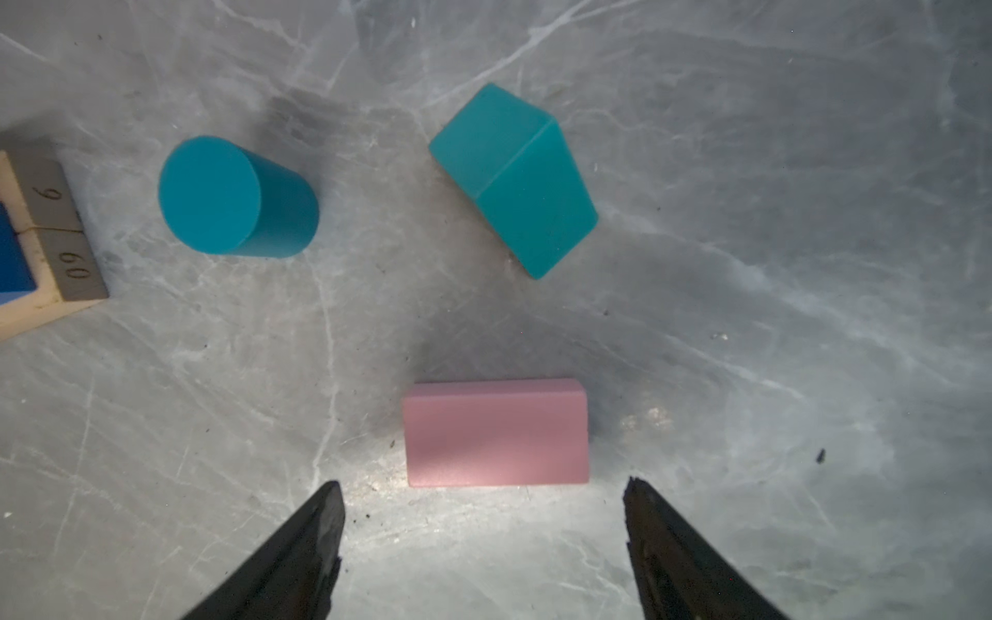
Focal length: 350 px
Can I get the width of the teal cylinder? I need it in mm. Return JSON. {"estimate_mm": 29}
need width of the light blue cube at pixel (501, 149)
I need it in mm. Return JSON. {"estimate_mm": 29}
Along its longest axis, how long is the light blue cube at pixel (501, 149)? I need it in mm. Return JSON. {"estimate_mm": 57}
Say how far the pink slab at pixel (491, 433) is from the light blue cube at pixel (501, 149). I need it in mm. Return JSON. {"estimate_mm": 81}
Estimate the camera's range to the teal cylinder. I need it in mm. Return JSON. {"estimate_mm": 95}
